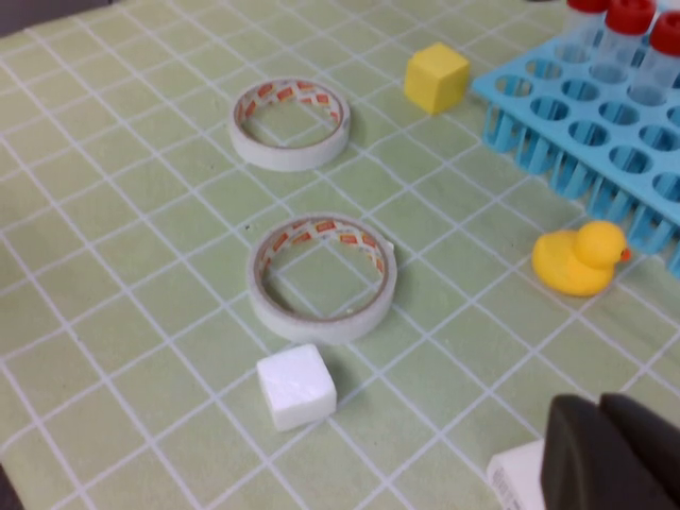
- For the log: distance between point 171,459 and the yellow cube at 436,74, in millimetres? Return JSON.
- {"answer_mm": 357}
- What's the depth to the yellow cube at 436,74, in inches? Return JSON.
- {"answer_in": 20.6}
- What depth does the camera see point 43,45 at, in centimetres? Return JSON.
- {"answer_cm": 60.4}
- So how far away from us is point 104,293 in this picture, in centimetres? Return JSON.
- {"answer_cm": 42.2}
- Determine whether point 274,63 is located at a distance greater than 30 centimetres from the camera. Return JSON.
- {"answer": true}
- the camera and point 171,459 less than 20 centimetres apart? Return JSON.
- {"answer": false}
